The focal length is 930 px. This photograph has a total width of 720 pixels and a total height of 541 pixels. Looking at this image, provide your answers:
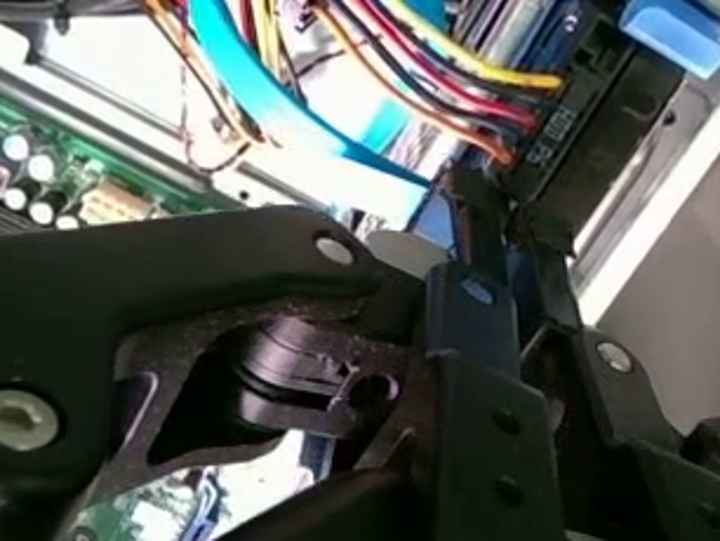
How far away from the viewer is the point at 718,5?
14.8 cm

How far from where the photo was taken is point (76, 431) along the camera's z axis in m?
0.073

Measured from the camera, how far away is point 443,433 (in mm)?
86

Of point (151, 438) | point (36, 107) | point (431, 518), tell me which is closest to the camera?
point (431, 518)

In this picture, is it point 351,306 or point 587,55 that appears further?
point 587,55

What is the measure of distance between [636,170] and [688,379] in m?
0.105

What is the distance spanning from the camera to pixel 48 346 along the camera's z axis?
8.0cm

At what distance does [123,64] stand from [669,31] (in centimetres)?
21.4

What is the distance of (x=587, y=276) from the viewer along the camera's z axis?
0.582 ft

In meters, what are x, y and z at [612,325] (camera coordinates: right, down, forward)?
(0.090, 0.020, 0.322)

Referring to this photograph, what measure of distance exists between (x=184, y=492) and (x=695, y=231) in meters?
0.221

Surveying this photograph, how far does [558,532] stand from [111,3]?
0.718 feet

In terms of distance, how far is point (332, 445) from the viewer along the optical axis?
11.7 centimetres

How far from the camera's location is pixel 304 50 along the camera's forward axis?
30.5 centimetres

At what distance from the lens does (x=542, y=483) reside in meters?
0.084

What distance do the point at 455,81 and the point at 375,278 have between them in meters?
0.060

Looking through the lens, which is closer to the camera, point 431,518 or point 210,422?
point 431,518

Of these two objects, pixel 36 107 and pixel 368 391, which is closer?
pixel 368 391

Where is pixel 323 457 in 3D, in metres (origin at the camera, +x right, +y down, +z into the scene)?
(-0.004, 0.024, 0.119)

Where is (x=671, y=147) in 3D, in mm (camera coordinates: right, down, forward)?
(57, -23, 166)

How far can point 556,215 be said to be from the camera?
169 mm

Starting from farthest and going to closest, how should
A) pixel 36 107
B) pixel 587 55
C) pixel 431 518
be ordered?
pixel 36 107, pixel 587 55, pixel 431 518
